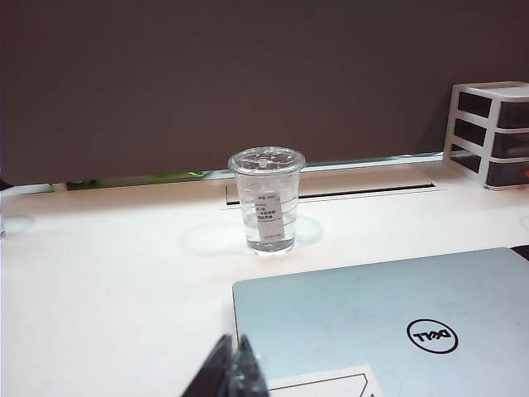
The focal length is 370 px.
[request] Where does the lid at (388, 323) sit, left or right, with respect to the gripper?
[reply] right
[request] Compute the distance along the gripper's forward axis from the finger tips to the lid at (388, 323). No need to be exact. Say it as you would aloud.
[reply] seventeen centimetres
